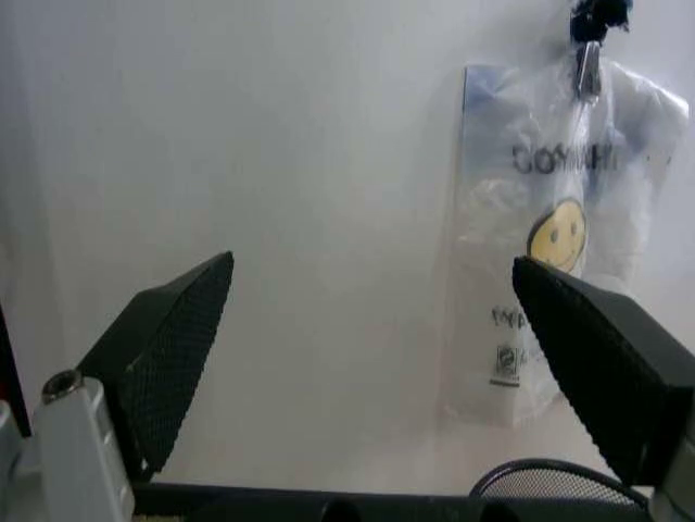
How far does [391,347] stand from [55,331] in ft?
1.667

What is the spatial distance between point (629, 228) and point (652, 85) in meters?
0.138

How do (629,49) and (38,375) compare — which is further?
(38,375)

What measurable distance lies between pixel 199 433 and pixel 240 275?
222 mm

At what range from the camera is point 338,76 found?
43.8cm

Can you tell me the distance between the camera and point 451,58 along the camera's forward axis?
431mm

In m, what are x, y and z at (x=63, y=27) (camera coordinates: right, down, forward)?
(-0.344, -0.217, 0.428)

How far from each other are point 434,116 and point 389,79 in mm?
68

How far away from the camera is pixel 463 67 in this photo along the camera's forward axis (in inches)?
17.08

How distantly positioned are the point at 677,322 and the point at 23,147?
0.937 metres

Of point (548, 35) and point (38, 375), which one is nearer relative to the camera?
point (548, 35)

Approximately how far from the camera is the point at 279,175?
467mm

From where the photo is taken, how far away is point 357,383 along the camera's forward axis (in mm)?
542

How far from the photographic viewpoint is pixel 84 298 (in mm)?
515

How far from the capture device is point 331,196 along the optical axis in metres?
0.473

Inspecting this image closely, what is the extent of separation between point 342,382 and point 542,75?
409 millimetres

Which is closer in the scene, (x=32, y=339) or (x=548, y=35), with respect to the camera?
(x=548, y=35)

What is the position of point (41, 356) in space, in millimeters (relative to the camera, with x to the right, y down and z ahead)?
(-468, 107, 540)

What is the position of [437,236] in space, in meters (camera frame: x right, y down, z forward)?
(0.128, -0.028, 0.486)

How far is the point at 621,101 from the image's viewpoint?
0.434 m

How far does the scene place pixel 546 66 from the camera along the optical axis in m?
0.422
